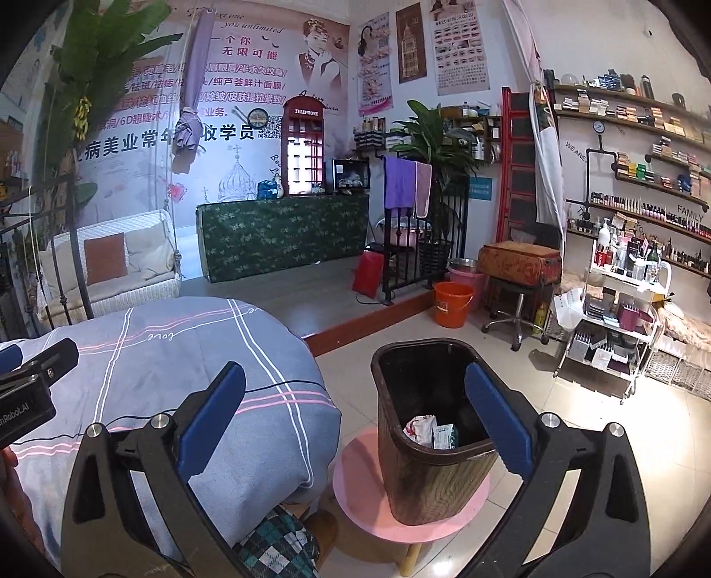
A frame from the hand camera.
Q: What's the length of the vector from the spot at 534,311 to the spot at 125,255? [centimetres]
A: 300.7 centimetres.
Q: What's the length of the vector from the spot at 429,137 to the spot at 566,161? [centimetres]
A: 115.5 centimetres.
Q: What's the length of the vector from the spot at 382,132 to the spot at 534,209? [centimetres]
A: 189.2 centimetres.
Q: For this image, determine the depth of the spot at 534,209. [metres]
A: 1.625 metres.
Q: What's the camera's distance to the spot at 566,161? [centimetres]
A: 141.0 centimetres.
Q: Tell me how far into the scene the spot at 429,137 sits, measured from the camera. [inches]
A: 79.1 inches.
